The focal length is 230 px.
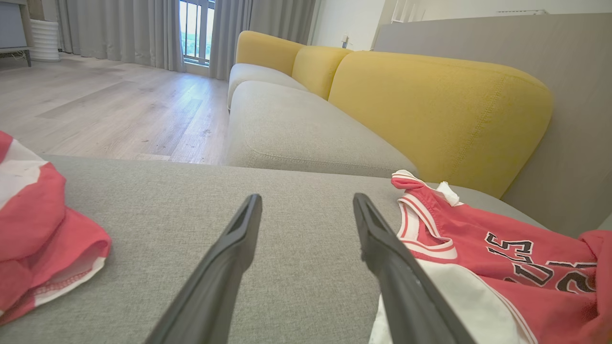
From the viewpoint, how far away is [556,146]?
68.0cm

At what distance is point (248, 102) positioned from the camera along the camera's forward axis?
0.90 meters

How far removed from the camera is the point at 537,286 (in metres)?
0.23

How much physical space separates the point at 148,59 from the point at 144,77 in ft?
2.73

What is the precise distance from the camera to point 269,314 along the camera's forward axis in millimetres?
169

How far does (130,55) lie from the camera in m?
2.83

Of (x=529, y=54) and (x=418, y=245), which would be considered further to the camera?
(x=529, y=54)

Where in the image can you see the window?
(193, 31)

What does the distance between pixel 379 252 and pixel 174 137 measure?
56.74 inches

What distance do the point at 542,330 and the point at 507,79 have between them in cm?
65.8

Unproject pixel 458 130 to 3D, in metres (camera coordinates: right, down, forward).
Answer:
(0.440, -0.151, 0.665)

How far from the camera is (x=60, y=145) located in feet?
3.14

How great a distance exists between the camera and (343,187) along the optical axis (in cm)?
38.1

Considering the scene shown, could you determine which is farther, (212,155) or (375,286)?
(212,155)

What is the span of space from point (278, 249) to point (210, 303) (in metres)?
0.17

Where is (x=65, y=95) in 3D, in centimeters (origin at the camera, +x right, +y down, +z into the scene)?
(-159.3, -57.8, 145.9)

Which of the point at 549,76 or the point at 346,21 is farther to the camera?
the point at 346,21

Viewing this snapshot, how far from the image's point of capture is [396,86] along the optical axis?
937 mm
